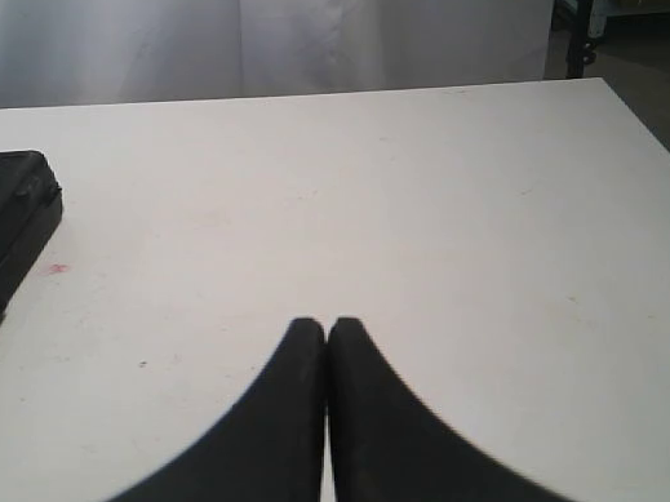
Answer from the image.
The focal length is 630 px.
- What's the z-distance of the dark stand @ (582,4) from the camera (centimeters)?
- 87.7 cm.
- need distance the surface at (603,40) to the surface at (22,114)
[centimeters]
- 264.0 cm.
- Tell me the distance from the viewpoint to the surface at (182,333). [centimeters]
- 38.8 cm.
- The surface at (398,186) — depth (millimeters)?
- 513 mm.
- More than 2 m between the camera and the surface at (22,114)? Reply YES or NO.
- NO.
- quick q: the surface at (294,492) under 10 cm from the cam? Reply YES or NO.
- YES.
